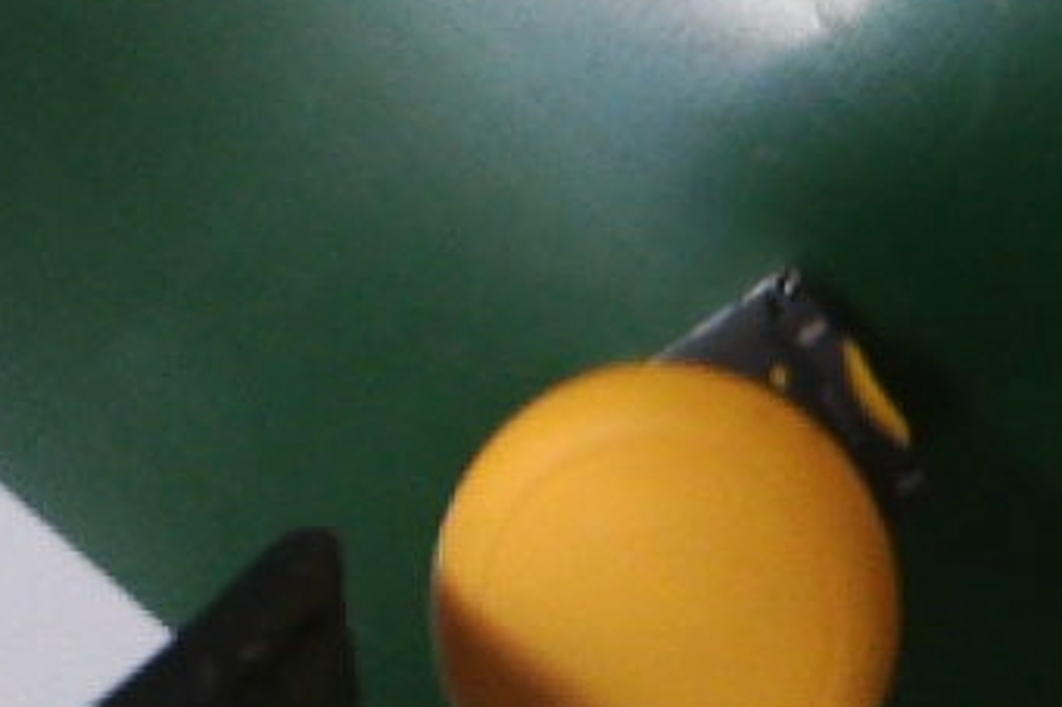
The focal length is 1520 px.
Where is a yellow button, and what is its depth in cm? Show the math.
Location: (664, 571)
Endpoints: (437, 610), (898, 610)
Span in pixels = 898 − 437 = 461 px
Actual span ≈ 3.6 cm
Distance from the camera = focal length × actual span / span in pixels = 1520 × 3.6 / 461 = 11.9 cm
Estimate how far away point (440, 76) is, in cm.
19.3
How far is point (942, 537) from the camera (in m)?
0.189
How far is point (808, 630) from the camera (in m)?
0.115
